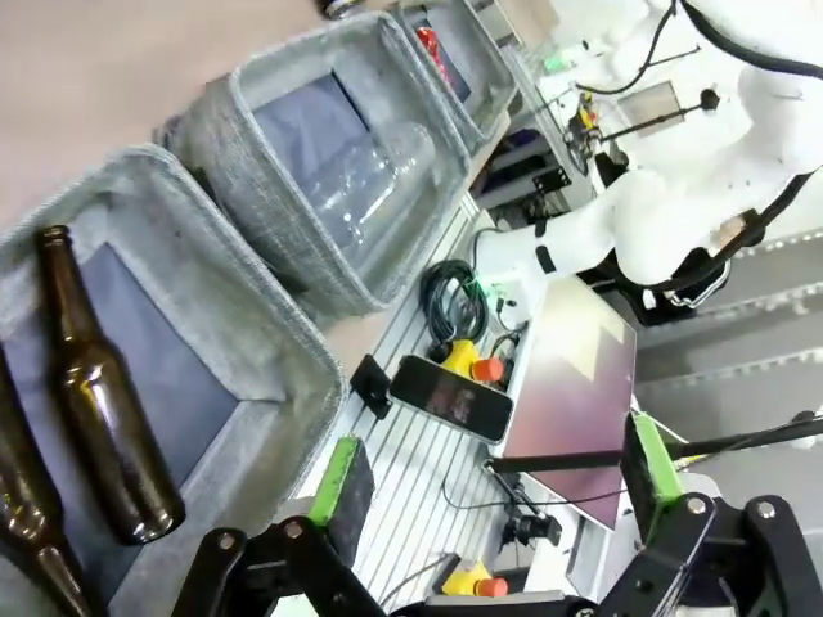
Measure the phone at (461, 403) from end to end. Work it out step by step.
Actual span ≈ 15.9 cm
Edge pixels: (396, 374), (507, 424)
Span in the image = √((507 − 396)² + (424 − 374)²) = 122 px
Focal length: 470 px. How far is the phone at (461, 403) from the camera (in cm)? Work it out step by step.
Depth = focal length × actual span / span in the image = 470 × 15.9 / 122 = 61.3 cm
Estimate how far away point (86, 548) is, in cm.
21.8
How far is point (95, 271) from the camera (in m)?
0.264
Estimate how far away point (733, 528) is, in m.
0.080
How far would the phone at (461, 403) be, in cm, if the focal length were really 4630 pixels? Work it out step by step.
Depth = focal length × actual span / span in the image = 4630 × 15.9 / 122 = 603.4 cm
